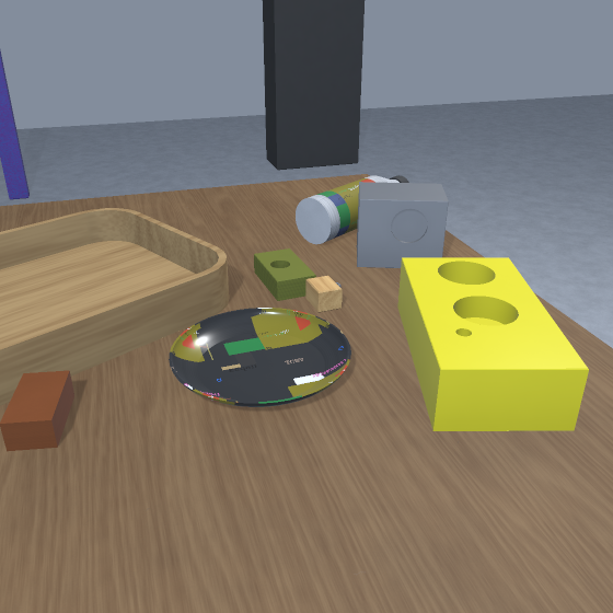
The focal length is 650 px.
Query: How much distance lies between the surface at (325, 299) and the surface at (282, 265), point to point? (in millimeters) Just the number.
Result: 76
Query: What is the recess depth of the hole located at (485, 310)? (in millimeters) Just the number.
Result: 18
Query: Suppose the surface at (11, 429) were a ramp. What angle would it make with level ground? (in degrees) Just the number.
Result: 90
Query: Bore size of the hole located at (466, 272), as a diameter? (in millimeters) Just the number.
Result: 45
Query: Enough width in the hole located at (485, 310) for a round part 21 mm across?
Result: yes
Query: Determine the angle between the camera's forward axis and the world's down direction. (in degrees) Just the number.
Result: 62
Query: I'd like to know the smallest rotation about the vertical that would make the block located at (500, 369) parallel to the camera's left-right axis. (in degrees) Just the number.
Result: 90
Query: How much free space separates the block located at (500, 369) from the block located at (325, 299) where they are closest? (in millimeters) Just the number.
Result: 49
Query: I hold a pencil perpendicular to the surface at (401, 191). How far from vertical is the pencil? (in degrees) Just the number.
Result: 0
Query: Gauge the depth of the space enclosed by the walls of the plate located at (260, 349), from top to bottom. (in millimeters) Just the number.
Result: 13
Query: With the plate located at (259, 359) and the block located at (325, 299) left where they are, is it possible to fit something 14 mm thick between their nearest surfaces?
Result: yes
